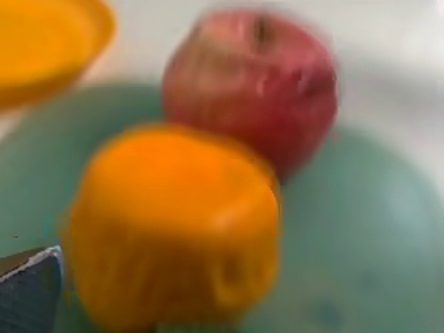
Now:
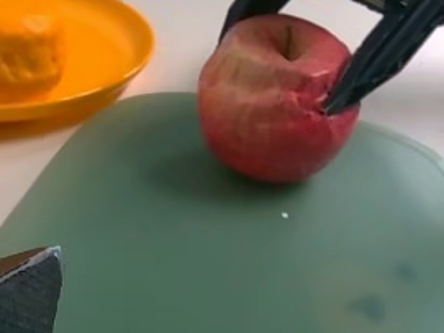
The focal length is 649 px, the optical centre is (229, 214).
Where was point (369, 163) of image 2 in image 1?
[340, 165]
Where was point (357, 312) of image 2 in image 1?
[319, 322]
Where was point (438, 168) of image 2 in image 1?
[412, 173]
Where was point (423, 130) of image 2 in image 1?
[398, 134]
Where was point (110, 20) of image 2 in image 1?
[75, 5]
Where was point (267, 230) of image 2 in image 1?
hidden
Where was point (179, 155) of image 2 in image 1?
hidden
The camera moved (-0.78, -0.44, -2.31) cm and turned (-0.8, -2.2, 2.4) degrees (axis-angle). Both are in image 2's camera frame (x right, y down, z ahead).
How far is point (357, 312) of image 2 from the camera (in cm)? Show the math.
Match in image 1: (319, 322)
Lens distortion: small
Corrected for the turn = (319, 322) rotated by (0.8, 2.2, -2.4) degrees = (349, 309)
Parallax in x = 349 - 357 = -8 px, too small to triangulate
Estimated depth: about 25.8 cm
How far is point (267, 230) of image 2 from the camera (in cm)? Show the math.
Match in image 1: hidden, so can't triangulate
Estimated depth: about 29.1 cm
